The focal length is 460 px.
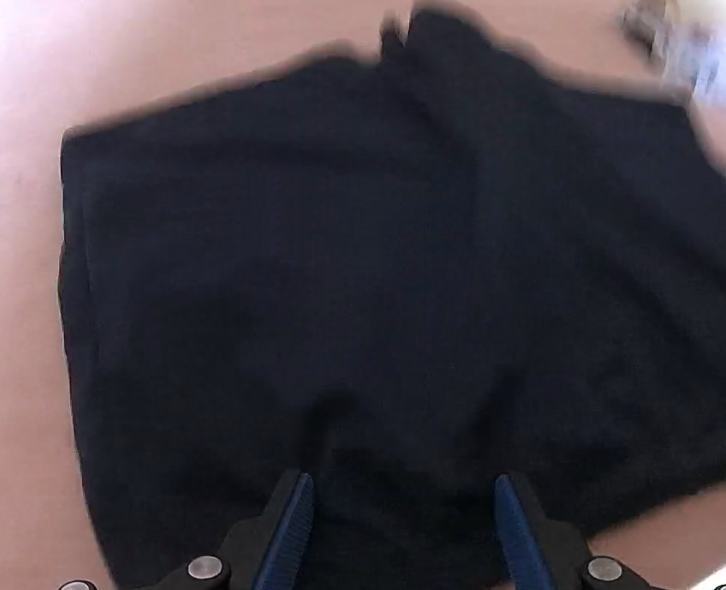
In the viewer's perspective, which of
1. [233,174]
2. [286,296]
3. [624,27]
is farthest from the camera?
[624,27]

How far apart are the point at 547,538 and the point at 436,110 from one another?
17.5cm

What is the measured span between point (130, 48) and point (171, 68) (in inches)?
3.08

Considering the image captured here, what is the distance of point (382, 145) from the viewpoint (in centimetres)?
17.9

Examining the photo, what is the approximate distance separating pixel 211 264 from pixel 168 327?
0.025m

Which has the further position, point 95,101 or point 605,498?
point 95,101

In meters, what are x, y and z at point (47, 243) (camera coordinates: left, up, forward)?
(0.131, 0.026, 0.160)

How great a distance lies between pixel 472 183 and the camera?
0.554 ft

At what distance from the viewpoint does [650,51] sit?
1.021 ft

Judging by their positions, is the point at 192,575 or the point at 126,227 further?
the point at 126,227

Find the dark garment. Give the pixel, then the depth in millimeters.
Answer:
[408,299], 139 millimeters

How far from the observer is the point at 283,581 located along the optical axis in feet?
0.248

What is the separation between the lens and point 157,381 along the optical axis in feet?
0.393

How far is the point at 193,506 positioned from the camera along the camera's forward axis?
0.339 feet

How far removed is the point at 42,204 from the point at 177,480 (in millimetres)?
153

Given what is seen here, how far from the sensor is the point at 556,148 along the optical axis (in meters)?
0.183

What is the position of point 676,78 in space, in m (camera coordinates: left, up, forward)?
(-0.249, 0.191, 0.289)

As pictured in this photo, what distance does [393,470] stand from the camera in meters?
0.111
